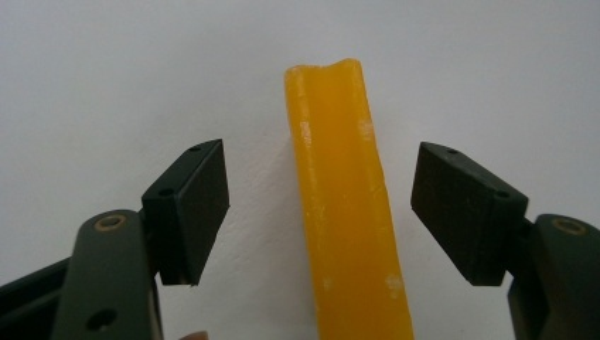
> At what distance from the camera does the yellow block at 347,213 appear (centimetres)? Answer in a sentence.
I'd say 10 centimetres.
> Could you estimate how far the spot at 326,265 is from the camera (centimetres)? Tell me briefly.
10 centimetres or so.
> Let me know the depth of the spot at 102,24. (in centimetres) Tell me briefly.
Approximately 19 centimetres.
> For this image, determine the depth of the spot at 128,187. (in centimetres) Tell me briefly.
About 17 centimetres from the camera.
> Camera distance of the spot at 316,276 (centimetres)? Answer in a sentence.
I'd say 10 centimetres.
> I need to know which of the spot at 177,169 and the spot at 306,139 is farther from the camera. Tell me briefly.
Looks like the spot at 306,139.
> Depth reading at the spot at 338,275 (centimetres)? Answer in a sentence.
I'd say 10 centimetres.
